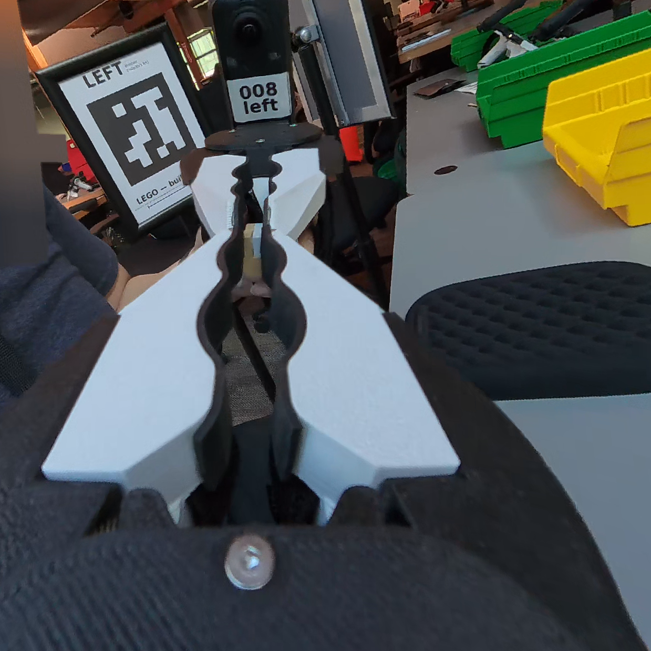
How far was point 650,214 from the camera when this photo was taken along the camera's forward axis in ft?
1.341

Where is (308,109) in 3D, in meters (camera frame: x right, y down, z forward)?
(-0.038, -0.409, 0.750)

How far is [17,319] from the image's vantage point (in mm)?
244

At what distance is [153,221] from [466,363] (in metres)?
0.631

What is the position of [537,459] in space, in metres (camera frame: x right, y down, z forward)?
(0.031, 0.020, 0.076)

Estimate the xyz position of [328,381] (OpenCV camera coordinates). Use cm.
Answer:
(-0.1, 1.0, 8.2)

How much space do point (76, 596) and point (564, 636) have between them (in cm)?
5.2

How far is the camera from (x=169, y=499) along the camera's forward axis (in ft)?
0.238

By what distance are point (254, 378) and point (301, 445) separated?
5.072 ft

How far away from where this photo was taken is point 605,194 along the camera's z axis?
0.398 metres

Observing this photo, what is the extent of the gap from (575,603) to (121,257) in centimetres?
199.0

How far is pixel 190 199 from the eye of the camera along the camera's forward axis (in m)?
0.770

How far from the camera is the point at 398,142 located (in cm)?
163.3

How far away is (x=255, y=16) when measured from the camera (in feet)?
0.695

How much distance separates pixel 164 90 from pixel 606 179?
0.668m

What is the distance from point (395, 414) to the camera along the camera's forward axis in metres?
0.078

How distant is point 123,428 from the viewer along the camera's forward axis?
2.70 inches
